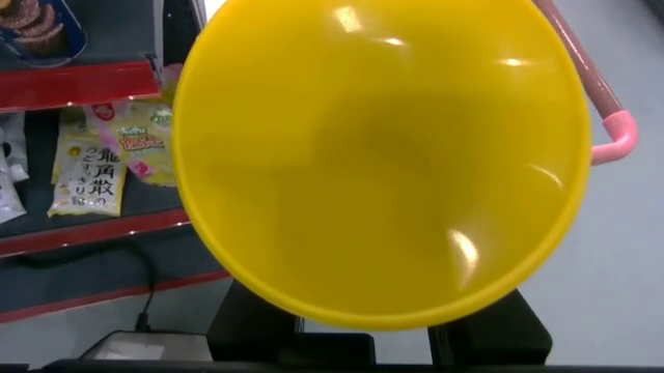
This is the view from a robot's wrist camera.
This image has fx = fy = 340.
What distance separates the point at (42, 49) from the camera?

~12.4 inches

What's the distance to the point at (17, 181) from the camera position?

~27.2 inches

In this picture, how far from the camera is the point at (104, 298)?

~41.5 inches

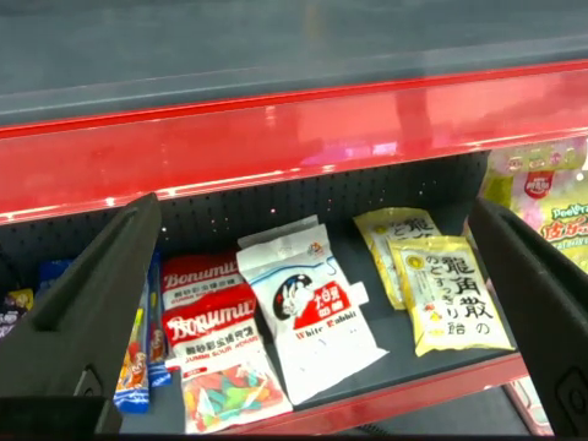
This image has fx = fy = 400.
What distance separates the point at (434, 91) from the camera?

~7.8 inches

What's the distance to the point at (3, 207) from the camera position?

~6.7 inches

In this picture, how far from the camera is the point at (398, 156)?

~8.1 inches

